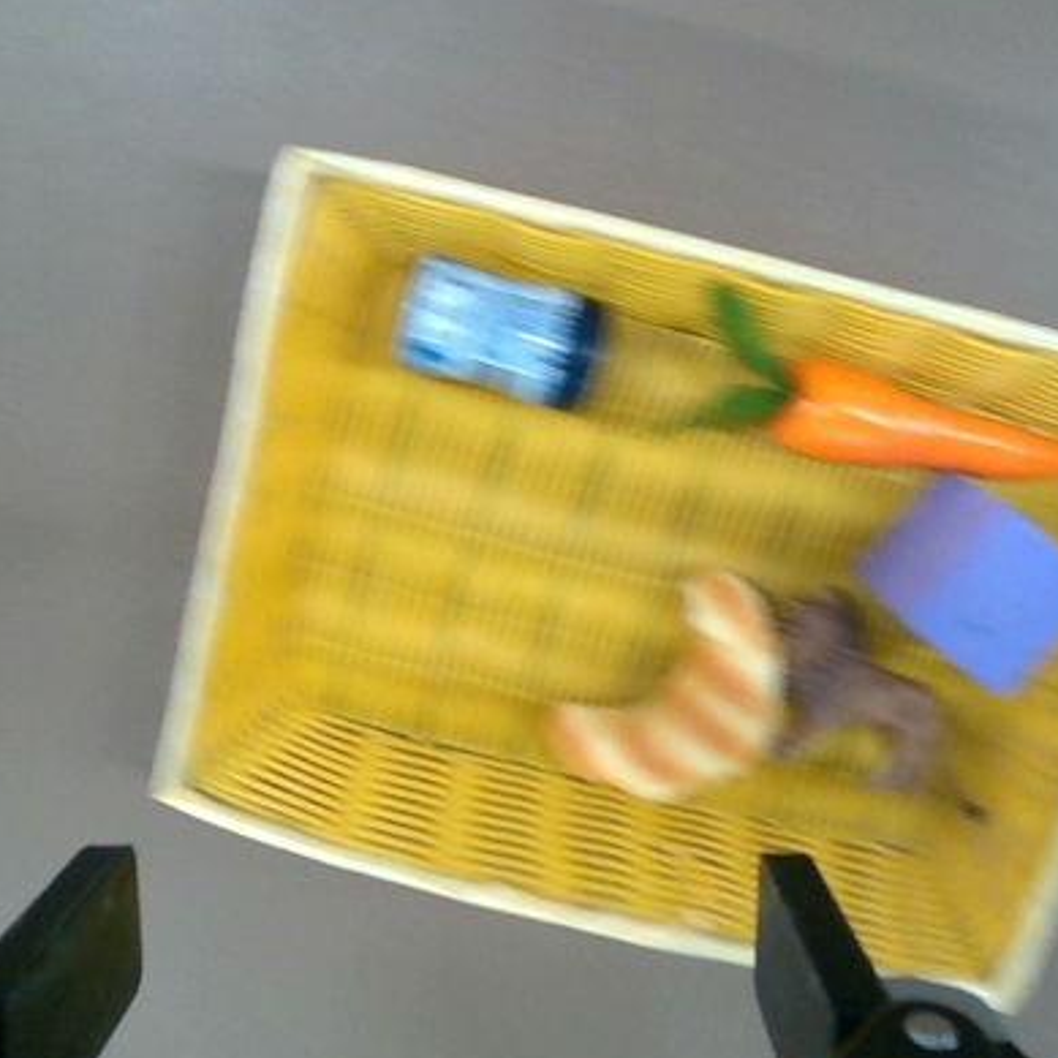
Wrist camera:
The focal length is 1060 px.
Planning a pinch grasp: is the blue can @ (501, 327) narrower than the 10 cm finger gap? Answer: yes
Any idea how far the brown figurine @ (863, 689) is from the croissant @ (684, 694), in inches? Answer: 3.2
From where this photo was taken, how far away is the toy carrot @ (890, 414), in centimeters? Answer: 43.8
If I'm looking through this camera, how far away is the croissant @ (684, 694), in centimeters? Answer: 47.0
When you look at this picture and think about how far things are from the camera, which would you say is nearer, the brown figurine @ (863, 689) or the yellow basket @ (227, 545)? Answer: yellow basket
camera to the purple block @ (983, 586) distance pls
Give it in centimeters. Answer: 42.6
